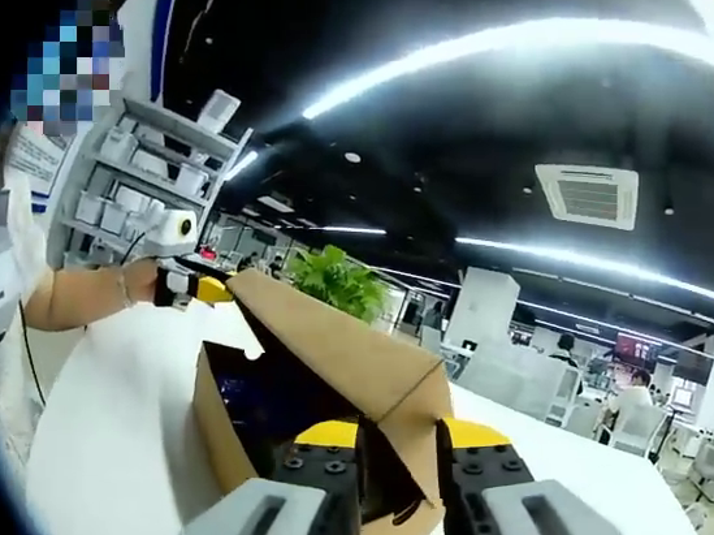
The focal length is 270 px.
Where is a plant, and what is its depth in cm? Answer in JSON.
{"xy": [345, 284], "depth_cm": 83.3}
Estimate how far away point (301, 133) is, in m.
3.03
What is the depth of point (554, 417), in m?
1.96
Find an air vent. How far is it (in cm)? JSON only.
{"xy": [596, 195], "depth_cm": 182.5}
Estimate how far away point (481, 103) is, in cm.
173.7
